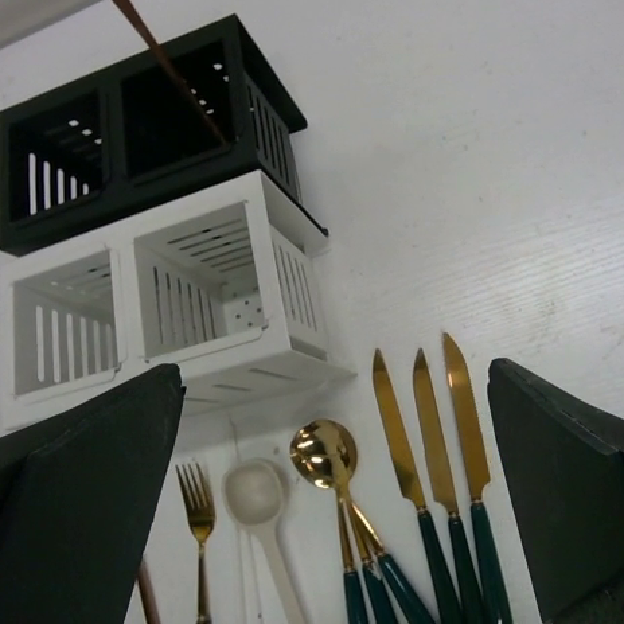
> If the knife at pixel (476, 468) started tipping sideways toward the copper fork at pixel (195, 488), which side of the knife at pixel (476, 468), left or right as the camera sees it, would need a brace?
left
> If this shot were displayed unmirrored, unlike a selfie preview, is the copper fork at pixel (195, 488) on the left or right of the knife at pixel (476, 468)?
left
